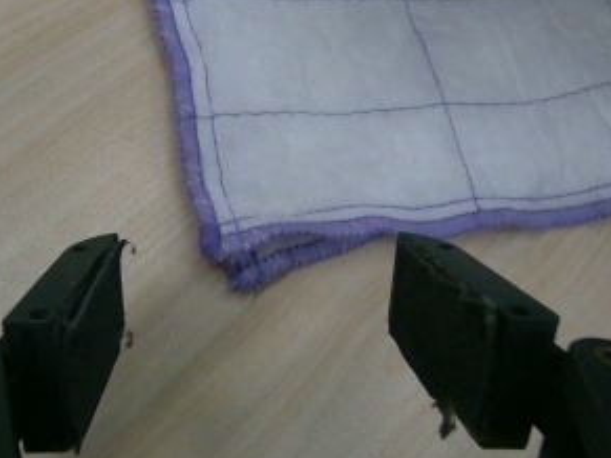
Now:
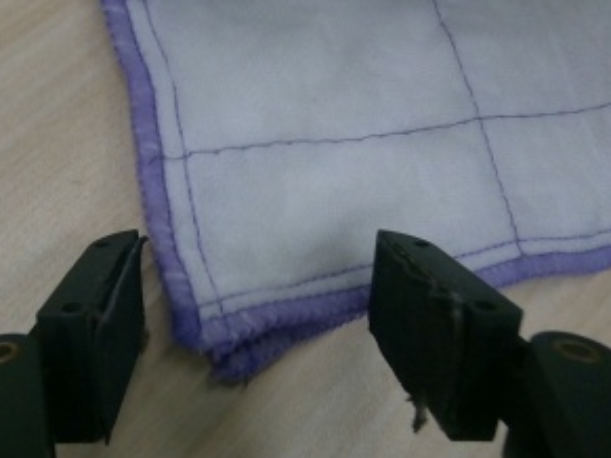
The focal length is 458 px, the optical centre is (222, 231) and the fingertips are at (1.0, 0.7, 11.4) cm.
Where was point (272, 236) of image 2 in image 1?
[278, 178]
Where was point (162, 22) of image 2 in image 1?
[198, 18]
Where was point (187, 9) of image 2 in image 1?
[217, 9]
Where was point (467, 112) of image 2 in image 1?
[434, 98]
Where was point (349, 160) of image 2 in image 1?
[340, 128]
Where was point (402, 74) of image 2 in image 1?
[382, 67]
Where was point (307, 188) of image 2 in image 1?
[306, 145]
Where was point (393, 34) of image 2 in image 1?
[376, 37]
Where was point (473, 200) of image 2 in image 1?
[439, 164]
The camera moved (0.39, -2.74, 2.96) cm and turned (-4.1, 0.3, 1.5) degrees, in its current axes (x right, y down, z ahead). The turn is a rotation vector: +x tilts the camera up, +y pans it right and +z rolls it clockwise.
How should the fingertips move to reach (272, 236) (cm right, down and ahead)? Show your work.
In image 1: (278, 178)
Lens distortion: small
Without the rotation = (278, 178) rotated by (4.1, -0.3, -1.5) degrees = (274, 143)
Disparity in y = 143 − 236 = -93 px
Pixels from centre = 143 − 231 = -88 px
Depth = (focal length × move down − pixels from centre × move ahead) / disparity = (458 × (-2.74) − (-88) × 2.96) / (-93) = (-1254.92 − (-260.48)) / (-93) = -994.44 / (-93) = 10.7 cm
Right of the camera = (x − centre x) × depth / focal length = (272 − 222) × 10.7 / 458 = 1.2 cm
Down from the camera = (y − centre y) × depth / focal length = (236 − 231) × 10.7 / 458 = 0.1 cm
From the fingertips = (right, down, depth) − fingertips = (1.2, 0.1, 10.7) − (1.0, 0.7, 11.4) = (0.2, -0.6, -0.7) cm
Between the fingers? yes
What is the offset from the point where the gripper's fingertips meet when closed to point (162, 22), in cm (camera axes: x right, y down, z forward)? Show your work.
In image 1: (198, 18)
Lens distortion: small
Without the rotation = (198, 18) rotated by (4.1, -0.3, -1.5) degrees = (188, -23)
Disparity in y = -23 − 22 = -45 px
Pixels from centre = -23 − 231 = -254 px
Depth = (focal length × move down − pixels from centre × move ahead) / disparity = (458 × (-2.74) − (-254) × 2.96) / (-45) = (-1254.92 − (-751.84)) / (-45) = -503.08 / (-45) = 11.2 cm
Right of the camera = (x − centre x) × depth / focal length = (162 − 222) × 11.2 / 458 = -1.5 cm
Down from the camera = (y − centre y) × depth / focal length = (22 − 231) × 11.2 / 458 = -5.1 cm
From the fingertips = (right, down, depth) − fingertips = (-1.5, -5.1, 11.2) − (1.0, 0.7, 11.4) = (-2.5, -5.8, -0.2) cm
Between the fingers? no
